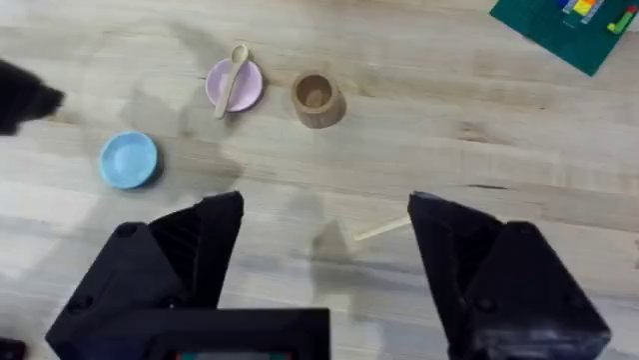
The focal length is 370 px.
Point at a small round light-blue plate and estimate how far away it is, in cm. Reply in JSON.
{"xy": [128, 158], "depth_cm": 49.8}
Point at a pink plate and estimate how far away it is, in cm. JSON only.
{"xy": [247, 91], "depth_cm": 50.3}
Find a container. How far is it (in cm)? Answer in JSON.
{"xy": [317, 99], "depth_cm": 47.8}
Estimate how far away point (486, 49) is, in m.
0.50
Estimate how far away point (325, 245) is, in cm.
46.5
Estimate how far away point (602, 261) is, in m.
0.44
